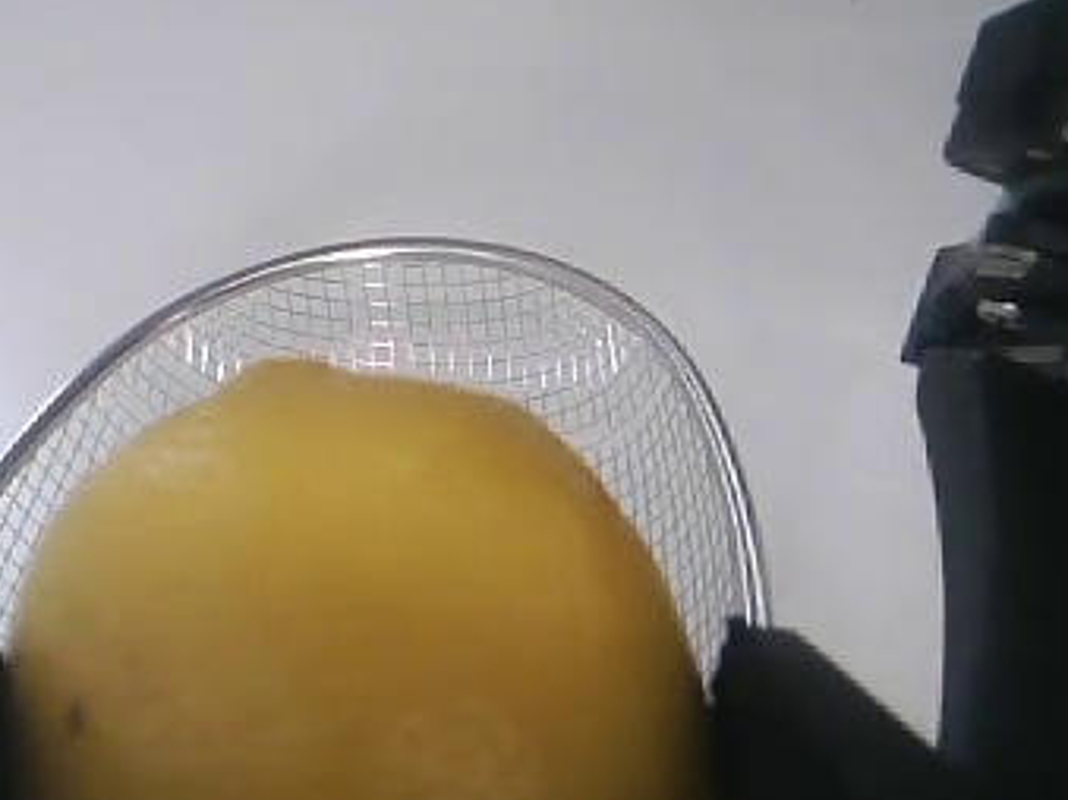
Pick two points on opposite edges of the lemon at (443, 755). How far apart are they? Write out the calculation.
Real span ~ 4.8 cm
Edges: (17, 755), (704, 755)
Span in pixels = 704 - 17 = 687 px
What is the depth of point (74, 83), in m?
0.708
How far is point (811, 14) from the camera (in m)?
0.618
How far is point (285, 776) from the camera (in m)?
0.098
